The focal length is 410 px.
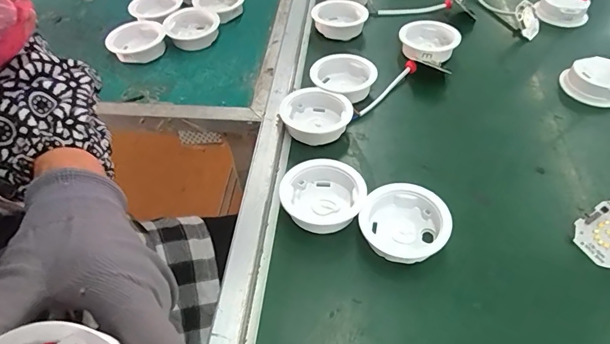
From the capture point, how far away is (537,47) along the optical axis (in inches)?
21.50

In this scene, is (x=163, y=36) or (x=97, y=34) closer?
(x=163, y=36)

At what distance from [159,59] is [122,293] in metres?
0.430

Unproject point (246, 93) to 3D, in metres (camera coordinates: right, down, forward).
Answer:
(-0.068, -0.093, 0.500)

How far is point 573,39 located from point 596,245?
14.24 inches

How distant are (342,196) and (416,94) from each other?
183mm

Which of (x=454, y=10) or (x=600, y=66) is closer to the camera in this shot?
(x=600, y=66)

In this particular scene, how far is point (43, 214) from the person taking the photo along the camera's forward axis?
22.0 cm

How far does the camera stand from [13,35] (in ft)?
0.993

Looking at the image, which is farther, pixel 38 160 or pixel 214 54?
pixel 214 54

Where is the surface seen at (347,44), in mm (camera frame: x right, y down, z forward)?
(58, -173, 573)

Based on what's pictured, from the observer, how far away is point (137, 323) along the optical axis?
0.182m

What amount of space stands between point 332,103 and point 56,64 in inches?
9.76

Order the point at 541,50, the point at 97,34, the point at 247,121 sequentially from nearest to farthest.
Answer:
the point at 247,121 < the point at 541,50 < the point at 97,34

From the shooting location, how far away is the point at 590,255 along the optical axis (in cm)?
32.9

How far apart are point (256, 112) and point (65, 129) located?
0.221m

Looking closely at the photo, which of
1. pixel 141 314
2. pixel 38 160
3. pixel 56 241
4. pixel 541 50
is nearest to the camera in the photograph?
pixel 141 314

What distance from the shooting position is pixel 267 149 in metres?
0.404

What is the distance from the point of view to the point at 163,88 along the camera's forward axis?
515 mm

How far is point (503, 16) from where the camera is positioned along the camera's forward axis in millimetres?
591

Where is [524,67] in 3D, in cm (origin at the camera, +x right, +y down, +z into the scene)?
(27.9, -13.2, 52.0)

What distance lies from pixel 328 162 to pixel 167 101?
0.762ft

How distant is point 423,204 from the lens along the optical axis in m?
0.350
